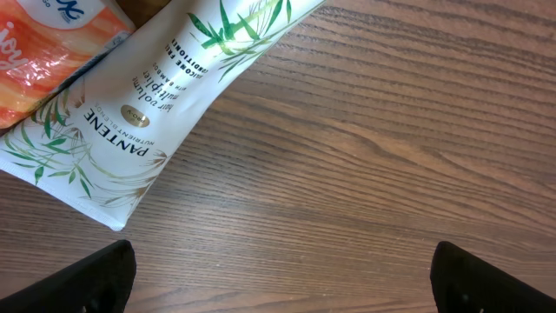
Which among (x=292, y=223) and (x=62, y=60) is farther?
(x=292, y=223)

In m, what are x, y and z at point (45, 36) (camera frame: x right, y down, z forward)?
(-0.095, -0.049, 0.114)

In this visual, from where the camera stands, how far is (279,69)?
0.169 m

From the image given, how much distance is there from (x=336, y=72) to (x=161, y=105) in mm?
107

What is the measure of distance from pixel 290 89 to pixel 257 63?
0.085ft

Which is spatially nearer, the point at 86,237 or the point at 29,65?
the point at 29,65

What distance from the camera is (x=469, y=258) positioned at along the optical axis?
0.075m

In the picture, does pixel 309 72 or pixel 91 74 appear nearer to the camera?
pixel 91 74

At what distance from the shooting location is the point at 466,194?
251mm

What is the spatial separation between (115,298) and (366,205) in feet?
0.625

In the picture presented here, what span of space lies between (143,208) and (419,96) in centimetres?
20.5

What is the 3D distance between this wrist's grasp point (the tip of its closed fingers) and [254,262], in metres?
0.147

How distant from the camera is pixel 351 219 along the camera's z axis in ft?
0.767

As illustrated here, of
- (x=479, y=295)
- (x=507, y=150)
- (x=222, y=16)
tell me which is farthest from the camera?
(x=507, y=150)

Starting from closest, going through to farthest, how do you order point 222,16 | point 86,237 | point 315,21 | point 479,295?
point 479,295 < point 222,16 < point 315,21 < point 86,237

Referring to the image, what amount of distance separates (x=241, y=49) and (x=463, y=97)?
0.575ft

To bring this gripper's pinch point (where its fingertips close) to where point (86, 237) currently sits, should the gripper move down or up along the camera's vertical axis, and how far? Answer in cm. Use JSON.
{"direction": "down", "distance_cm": 2.1}

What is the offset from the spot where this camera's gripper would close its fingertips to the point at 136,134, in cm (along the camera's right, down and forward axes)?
(-6.4, -4.4, 3.3)

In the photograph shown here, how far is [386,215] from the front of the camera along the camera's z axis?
24.1 centimetres

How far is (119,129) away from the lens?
126mm

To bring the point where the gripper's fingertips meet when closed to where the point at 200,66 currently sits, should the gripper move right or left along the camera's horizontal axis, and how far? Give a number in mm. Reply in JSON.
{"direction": "left", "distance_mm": 32}

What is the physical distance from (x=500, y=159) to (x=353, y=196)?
137 mm

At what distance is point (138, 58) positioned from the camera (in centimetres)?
12.0

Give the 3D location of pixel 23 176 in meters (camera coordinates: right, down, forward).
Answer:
(-0.137, 0.010, 0.149)

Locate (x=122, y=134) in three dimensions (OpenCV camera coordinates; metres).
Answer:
(-0.071, -0.011, 0.127)

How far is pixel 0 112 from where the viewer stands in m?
0.123

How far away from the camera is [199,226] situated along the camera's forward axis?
20.5cm
